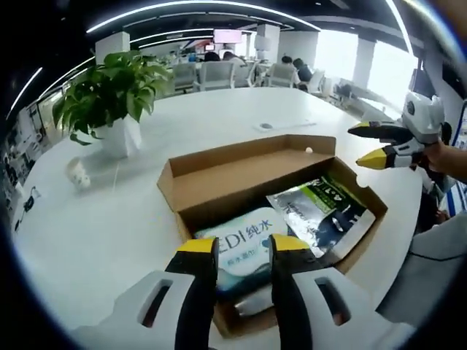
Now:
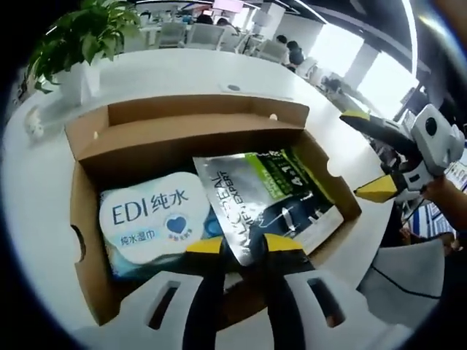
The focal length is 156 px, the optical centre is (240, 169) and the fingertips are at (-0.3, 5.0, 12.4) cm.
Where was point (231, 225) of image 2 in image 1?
[304, 235]
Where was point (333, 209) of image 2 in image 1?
[366, 212]
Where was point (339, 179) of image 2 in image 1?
[367, 189]
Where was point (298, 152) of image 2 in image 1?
[333, 175]
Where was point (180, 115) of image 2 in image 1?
[232, 161]
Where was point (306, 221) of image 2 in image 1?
[349, 223]
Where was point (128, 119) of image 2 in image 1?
[188, 170]
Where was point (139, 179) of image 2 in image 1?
[228, 217]
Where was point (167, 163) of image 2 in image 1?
[245, 203]
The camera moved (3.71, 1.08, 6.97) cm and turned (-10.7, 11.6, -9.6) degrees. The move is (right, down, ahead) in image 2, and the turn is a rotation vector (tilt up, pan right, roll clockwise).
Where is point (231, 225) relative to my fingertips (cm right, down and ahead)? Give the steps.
In image 1: (304, 235)
Lens distortion: too large to triangulate
Estimated depth ≈ 12.2 cm
Right of the camera ≈ -0.7 cm
Down from the camera ≈ 4.6 cm
From the fingertips = (right, down, depth) − fingertips = (-0.7, 4.6, 12.2) − (-0.3, 5.0, 12.4) = (-0.4, -0.4, -0.2) cm
Between the fingers? yes
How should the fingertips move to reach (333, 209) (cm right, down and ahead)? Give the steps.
In image 1: (366, 212)
Lens distortion: too large to triangulate
Estimated depth ≈ 17.5 cm
Right of the camera ≈ 12.4 cm
Down from the camera ≈ 5.4 cm
From the fingertips = (right, down, depth) − fingertips = (12.4, 5.4, 17.5) − (-0.3, 5.0, 12.4) = (12.7, 0.4, 5.1) cm
Between the fingers? no
